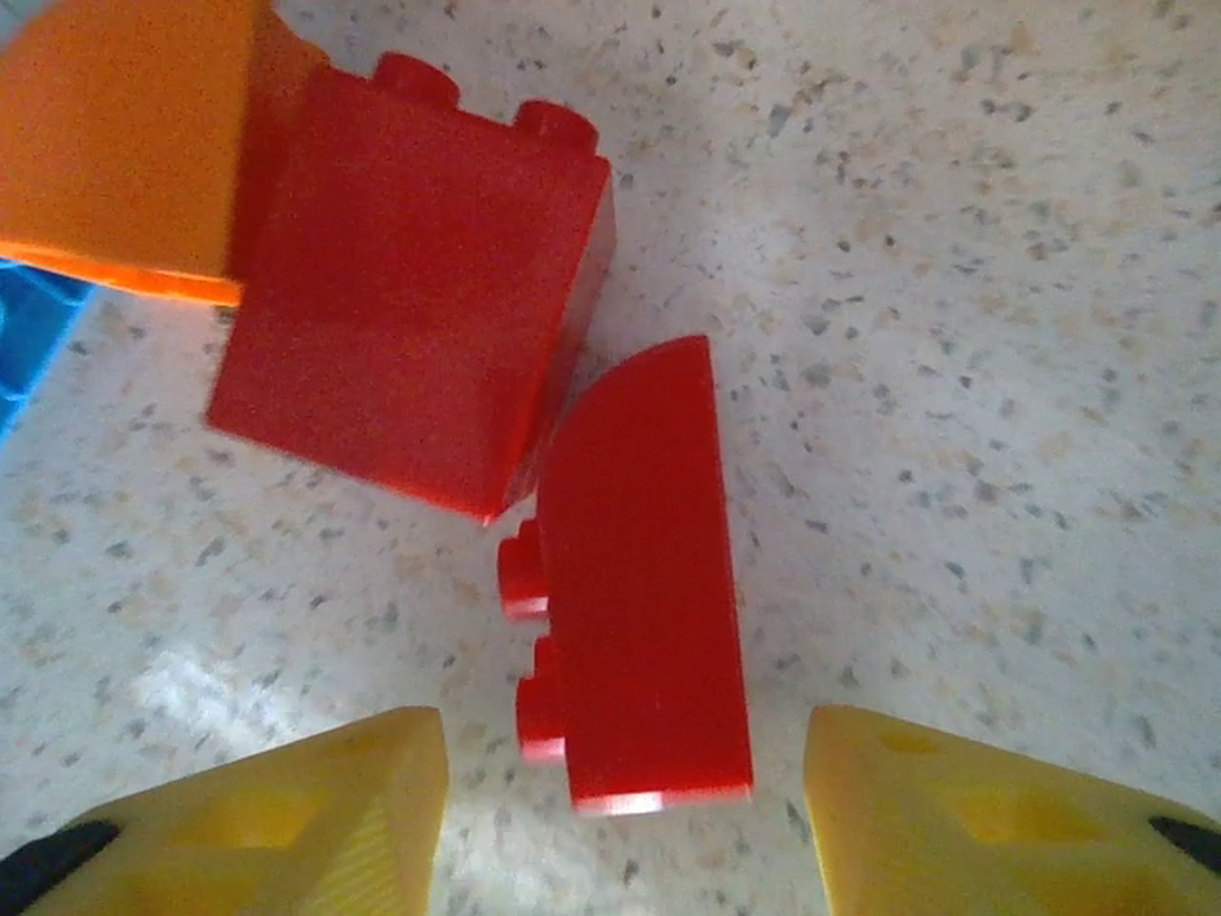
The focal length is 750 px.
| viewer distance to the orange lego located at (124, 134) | 7.4 cm |
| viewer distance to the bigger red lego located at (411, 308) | 7.4 cm |
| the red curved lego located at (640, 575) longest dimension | 4.4 cm |
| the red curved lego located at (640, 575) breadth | 2.5 cm |
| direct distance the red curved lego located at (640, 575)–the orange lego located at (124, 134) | 6.8 cm |
